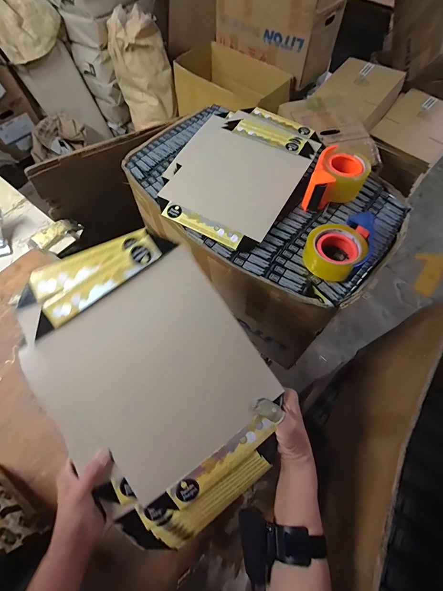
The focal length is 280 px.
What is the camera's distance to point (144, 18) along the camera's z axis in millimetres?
1552

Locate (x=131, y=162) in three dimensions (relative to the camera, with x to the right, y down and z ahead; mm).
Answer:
(-215, -318, 663)

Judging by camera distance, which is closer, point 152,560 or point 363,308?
point 152,560

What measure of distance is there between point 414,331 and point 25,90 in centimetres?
244.4

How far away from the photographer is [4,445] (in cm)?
54.1

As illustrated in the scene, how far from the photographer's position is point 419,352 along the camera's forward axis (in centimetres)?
50.7

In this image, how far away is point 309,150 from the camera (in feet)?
2.165

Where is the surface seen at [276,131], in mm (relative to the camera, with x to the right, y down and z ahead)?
(135, -406, 688)

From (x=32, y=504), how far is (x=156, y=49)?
7.140ft

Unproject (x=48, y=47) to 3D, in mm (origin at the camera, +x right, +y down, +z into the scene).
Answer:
(-1061, -1517, 1707)

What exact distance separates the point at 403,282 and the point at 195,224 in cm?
170.4

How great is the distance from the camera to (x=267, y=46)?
158.1cm

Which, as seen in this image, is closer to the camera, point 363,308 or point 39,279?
point 39,279

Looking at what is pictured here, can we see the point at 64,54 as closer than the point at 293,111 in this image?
No

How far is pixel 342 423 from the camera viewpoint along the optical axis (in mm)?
718

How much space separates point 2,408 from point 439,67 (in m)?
2.663

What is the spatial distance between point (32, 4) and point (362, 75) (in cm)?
202.8

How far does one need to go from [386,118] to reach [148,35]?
146.7 centimetres

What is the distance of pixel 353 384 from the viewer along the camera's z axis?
79.3cm

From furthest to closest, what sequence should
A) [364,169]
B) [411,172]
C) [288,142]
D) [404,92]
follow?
[404,92] → [411,172] → [288,142] → [364,169]

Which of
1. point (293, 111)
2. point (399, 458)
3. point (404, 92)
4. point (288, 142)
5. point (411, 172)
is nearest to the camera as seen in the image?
point (399, 458)

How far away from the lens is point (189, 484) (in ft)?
1.218

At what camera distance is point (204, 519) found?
0.389 meters
